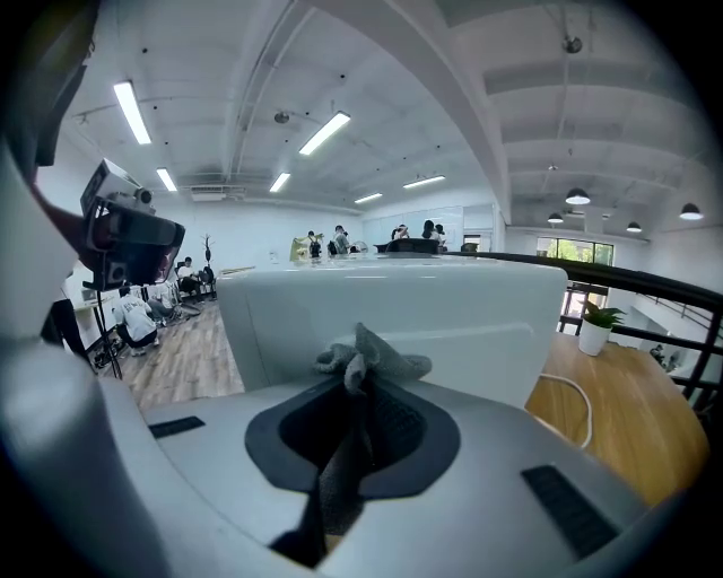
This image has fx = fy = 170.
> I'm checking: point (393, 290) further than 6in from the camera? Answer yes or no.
No.
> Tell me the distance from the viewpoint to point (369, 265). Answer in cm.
About 12.0cm.
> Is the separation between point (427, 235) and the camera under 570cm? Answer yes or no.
Yes.
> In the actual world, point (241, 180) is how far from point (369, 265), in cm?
About 567.0cm.
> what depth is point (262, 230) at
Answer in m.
About 4.656m.
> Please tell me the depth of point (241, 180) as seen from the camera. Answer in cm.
About 367.4cm.
